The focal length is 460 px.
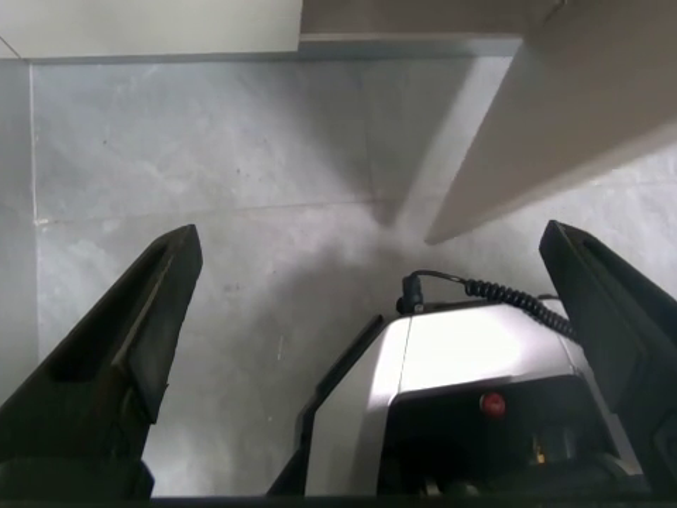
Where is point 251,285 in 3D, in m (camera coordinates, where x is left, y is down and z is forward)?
(0.146, 0.054, 0.777)

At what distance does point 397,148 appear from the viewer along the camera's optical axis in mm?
855

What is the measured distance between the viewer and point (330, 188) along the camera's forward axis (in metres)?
0.824

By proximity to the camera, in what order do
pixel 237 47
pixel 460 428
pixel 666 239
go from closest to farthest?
pixel 460 428 < pixel 237 47 < pixel 666 239

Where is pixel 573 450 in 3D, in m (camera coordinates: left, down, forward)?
(-0.286, 0.240, 0.552)

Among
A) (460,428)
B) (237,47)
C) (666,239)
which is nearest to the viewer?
(460,428)

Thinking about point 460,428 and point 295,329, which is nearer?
point 460,428

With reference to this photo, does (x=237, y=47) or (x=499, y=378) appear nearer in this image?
(x=499, y=378)

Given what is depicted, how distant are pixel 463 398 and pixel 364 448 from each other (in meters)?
0.133

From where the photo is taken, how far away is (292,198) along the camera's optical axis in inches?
31.95

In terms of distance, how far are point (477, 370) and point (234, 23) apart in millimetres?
566

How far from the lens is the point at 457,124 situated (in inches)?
34.63

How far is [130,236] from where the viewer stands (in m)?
0.764

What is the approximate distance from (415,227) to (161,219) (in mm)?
441

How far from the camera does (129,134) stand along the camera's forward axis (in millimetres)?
787

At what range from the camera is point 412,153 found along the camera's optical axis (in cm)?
85.8

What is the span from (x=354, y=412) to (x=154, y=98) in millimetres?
628

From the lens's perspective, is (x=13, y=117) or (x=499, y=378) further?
(x=13, y=117)

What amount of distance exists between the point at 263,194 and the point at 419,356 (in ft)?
1.354

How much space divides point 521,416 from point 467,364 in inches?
3.65

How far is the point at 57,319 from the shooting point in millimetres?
728

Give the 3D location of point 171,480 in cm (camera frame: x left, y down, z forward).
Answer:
(26.2, 35.5, 71.2)

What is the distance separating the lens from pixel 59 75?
0.782 metres
